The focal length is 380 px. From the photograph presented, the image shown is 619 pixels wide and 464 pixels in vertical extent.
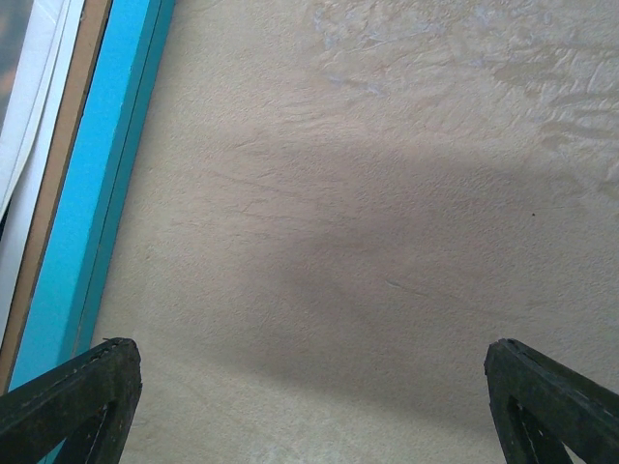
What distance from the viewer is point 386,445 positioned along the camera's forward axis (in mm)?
125

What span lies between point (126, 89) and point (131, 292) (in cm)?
8.4

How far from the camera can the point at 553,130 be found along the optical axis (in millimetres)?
130

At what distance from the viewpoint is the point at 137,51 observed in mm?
157

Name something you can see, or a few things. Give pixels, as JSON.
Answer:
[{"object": "brown strip", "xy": [63, 164]}]

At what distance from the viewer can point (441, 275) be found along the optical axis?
131 mm

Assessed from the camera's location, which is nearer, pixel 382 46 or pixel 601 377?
pixel 601 377

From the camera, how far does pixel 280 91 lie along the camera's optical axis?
0.16m

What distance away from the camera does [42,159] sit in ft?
0.59

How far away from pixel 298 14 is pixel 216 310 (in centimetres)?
13.0

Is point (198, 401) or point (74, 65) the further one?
point (74, 65)

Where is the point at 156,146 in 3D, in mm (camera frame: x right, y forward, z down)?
(-69, 170, -38)

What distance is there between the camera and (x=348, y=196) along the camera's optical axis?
144mm

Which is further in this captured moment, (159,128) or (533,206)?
(159,128)

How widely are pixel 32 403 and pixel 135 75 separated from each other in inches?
5.34

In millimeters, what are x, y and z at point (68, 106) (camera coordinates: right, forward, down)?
(-118, 182, -60)

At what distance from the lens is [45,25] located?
0.20 meters

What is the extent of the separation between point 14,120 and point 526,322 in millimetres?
246
